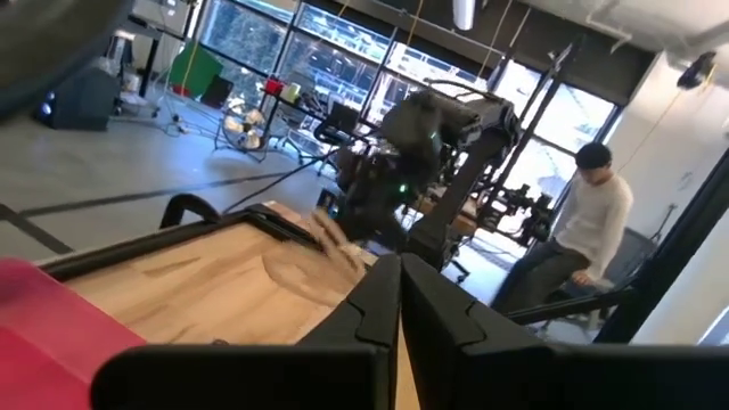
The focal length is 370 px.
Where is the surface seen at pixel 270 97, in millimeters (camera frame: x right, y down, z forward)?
(-1228, -1425, 4695)

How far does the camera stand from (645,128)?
13.229 feet

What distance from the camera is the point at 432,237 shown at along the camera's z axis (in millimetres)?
688

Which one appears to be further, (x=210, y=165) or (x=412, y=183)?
(x=210, y=165)

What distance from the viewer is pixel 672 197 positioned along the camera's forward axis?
3993mm

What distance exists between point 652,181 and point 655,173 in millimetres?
92

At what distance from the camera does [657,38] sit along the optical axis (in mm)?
3802

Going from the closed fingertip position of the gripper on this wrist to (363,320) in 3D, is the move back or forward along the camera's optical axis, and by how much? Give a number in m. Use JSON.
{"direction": "back", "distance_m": 0.044}

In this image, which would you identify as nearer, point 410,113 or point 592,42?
point 410,113

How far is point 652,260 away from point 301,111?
177.02 inches

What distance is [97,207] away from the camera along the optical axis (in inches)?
85.40

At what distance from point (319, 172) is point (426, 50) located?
212.4 cm

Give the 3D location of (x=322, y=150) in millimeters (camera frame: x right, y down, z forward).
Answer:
(-582, -771, 4898)

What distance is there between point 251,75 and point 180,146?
166.4 cm

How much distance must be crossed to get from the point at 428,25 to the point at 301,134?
2115 millimetres

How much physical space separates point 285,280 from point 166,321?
0.224 metres

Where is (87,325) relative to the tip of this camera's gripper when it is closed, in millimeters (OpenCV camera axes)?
(-264, 86, 222)

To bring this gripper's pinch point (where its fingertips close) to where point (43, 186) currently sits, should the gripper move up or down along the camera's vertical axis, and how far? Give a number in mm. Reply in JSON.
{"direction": "up", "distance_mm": 153}

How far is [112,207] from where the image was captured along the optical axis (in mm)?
2234

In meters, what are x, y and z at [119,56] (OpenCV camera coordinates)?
(-2.362, -1.456, 3.479)

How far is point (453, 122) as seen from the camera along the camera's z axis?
1.558ft

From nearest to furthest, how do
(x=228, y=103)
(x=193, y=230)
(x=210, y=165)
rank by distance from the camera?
(x=193, y=230) < (x=210, y=165) < (x=228, y=103)

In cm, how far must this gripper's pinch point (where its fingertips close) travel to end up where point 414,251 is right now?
60.0

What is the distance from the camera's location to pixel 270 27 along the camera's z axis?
482.1 cm

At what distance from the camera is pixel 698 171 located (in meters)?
3.880

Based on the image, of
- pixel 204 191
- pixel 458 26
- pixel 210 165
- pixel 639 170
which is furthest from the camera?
pixel 458 26

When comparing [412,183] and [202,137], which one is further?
[202,137]
